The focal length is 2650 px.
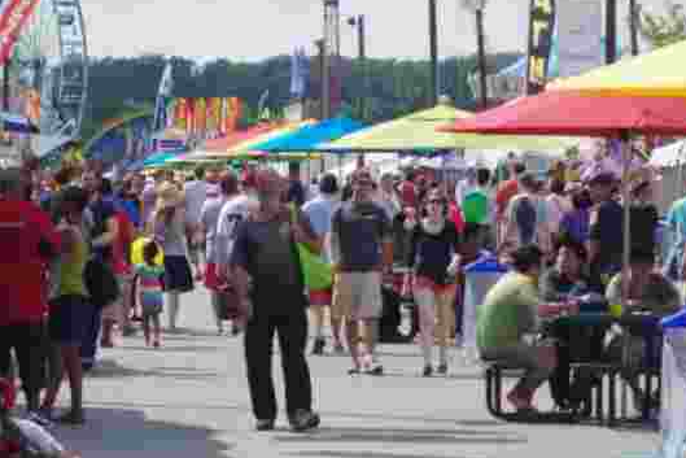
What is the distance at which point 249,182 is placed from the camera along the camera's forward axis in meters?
31.3

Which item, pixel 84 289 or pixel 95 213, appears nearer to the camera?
pixel 84 289

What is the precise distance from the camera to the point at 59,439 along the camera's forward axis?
16.8m

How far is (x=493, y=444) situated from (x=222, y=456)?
6.31 feet

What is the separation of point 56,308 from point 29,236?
1438 millimetres

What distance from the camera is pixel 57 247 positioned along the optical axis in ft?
56.0

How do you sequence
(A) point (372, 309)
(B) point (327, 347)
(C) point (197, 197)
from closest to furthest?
(A) point (372, 309) → (B) point (327, 347) → (C) point (197, 197)

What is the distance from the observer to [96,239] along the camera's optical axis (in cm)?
2382

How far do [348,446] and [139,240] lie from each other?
13.6 meters

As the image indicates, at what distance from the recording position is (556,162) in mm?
47200

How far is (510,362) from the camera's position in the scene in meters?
18.6

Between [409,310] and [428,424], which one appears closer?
[428,424]

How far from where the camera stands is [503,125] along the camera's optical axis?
19.5 meters

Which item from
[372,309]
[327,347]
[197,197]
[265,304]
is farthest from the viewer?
[197,197]

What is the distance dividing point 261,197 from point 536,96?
3.42 meters

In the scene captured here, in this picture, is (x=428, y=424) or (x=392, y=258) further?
(x=392, y=258)

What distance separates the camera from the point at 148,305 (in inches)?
1091

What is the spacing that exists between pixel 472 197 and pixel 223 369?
4.85 meters

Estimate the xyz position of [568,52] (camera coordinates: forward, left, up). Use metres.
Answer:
(69.17, -5.90, 4.61)

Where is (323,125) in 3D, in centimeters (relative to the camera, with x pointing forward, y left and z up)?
(3783, 28, 148)

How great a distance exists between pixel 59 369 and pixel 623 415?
398 centimetres

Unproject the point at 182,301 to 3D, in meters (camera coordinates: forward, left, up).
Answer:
(39.17, 2.38, -1.08)

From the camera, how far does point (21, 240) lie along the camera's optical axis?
1695cm
